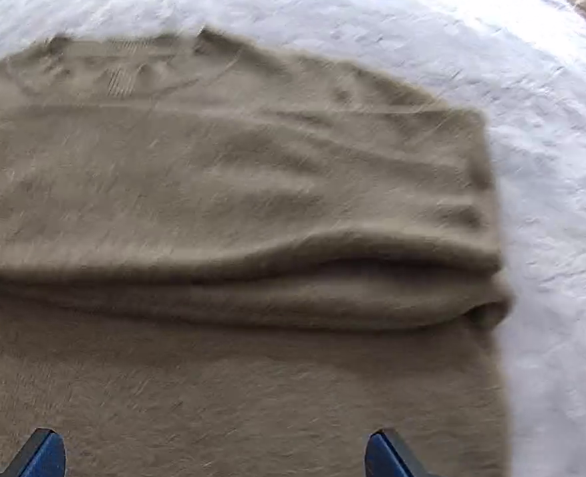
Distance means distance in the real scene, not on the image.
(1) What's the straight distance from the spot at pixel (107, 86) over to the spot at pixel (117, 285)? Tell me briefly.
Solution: Approximately 14 centimetres.
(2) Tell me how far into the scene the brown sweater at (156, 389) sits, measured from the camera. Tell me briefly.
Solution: Approximately 12 centimetres.
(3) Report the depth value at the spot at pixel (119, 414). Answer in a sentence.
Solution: The depth is 12 centimetres.
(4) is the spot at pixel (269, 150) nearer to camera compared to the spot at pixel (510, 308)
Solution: no
